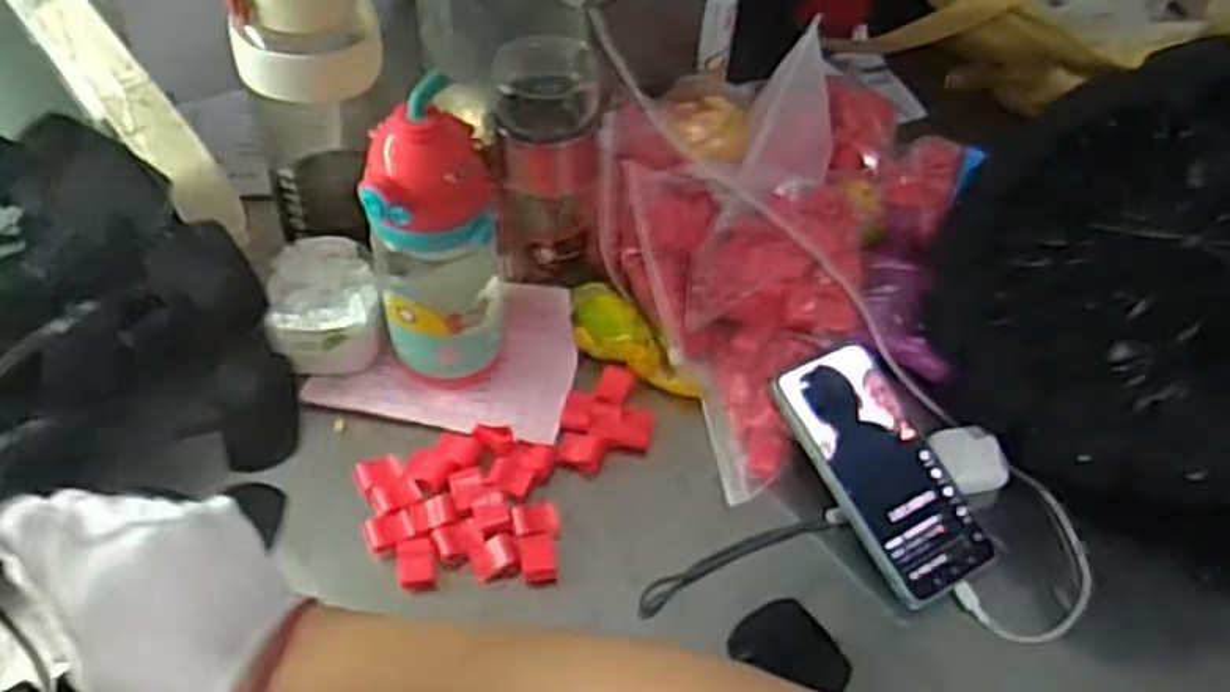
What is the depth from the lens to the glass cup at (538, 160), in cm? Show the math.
Edge pixels: (544, 35), (544, 283)
Actual size across the view ≈ 16.1 cm
Size in pixels = 283 - 35 = 248 px
Focal length ≈ 1040 px
Depth = focal length × actual size / size in pixels = 1040 × 16.1 / 248 = 67.5 cm
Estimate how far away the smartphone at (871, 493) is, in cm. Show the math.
Edge pixels: (806, 361), (952, 588)
Actual size across the view ≈ 16.6 cm
Size in pixels = √((952 - 806)² + (588 - 361)²) = 270 px
Depth = focal length × actual size / size in pixels = 1040 × 16.6 / 270 = 63.9 cm
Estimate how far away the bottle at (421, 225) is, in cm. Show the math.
Edge pixels: (417, 82), (481, 375)
Actual size across the view ≈ 18.4 cm
Size in pixels = √((481 - 417)² + (375 - 82)²) = 300 px
Depth = focal length × actual size / size in pixels = 1040 × 18.4 / 300 = 63.8 cm
